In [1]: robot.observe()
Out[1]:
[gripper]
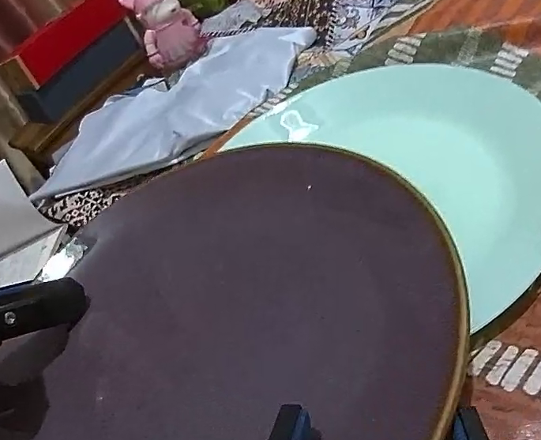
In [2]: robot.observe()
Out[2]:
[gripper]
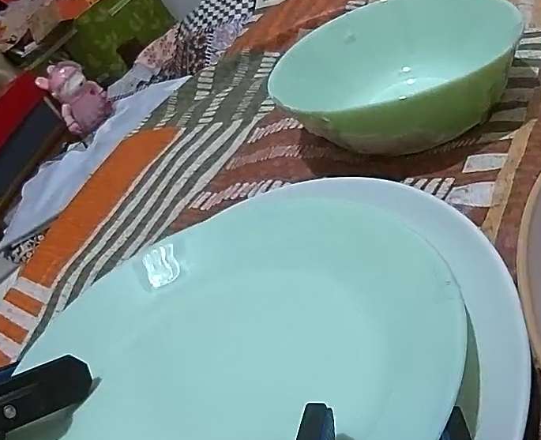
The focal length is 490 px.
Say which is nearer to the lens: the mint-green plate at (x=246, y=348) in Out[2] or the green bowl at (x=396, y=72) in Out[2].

Closer: the mint-green plate

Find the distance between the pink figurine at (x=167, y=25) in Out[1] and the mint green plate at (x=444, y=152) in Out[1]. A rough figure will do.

Around 84 centimeters, point to point.

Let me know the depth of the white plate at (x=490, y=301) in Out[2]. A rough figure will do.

Depth: 13 centimeters.

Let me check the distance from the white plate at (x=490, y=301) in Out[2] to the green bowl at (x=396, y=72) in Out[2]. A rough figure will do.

Close to 22 centimeters.

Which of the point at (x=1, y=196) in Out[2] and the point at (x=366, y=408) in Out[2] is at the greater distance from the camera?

The point at (x=1, y=196) in Out[2], it's more distant.

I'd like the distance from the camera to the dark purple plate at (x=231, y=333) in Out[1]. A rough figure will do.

Its depth is about 17 centimeters.

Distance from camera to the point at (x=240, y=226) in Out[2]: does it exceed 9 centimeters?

yes

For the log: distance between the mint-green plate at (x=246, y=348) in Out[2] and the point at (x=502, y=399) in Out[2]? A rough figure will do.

The distance is about 9 centimeters.

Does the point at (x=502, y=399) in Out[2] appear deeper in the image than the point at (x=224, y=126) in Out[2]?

no

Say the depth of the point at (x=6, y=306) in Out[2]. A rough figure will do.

The depth is 37 centimeters.

